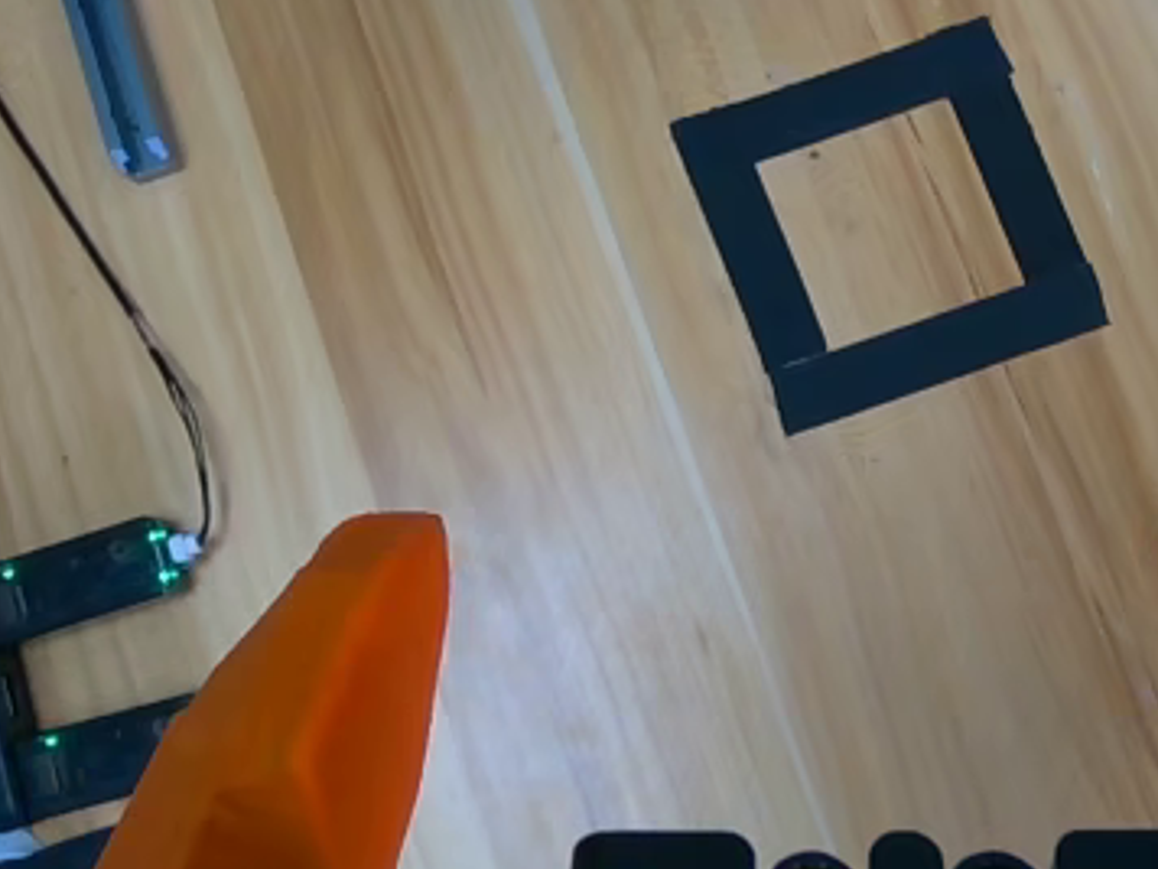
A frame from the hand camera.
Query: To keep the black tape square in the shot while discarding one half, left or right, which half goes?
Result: left
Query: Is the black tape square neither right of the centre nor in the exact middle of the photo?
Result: no
